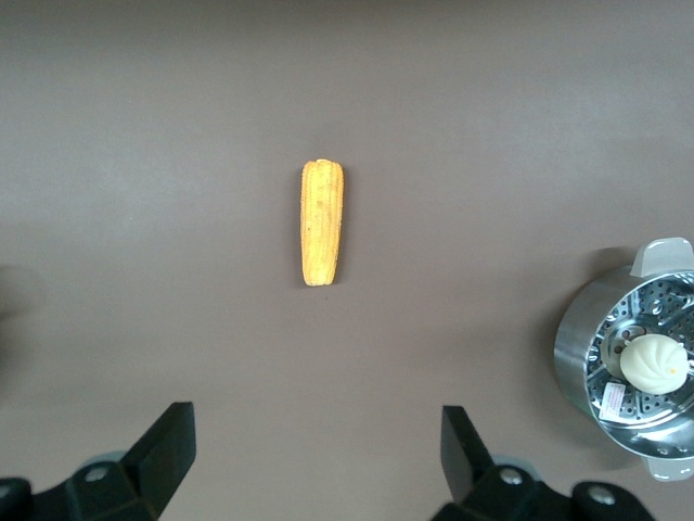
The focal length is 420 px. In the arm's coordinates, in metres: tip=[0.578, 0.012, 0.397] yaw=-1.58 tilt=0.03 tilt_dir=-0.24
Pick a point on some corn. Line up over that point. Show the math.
Corn: pixel (321, 176)
Spot straight below the gripper: (337, 280)
Error right in the image ≈ -0.016 m
Error up in the image ≈ 0.132 m
Image right, in the arm's axes = (cos(yaw), sin(yaw)) = (cos(-1.58), sin(-1.58)) = (-0.009, -1.000)
Image up, in the arm's axes = (-sin(yaw), cos(yaw)) = (1.000, -0.009)
Move = error right × image right + error up × image up = -0.016 × (-0.009, -1.000) + 0.132 × (1.000, -0.009) = (0.132, 0.015) m
New position = tip + move = (0.578, 0.012) + (0.132, 0.015) = (0.710, 0.027) m
Length of the move = √(0.132² + 0.015²) = 0.133 m
Lined up before the move (within 0.02 m)? 0.133 ≥ 0.02, so no
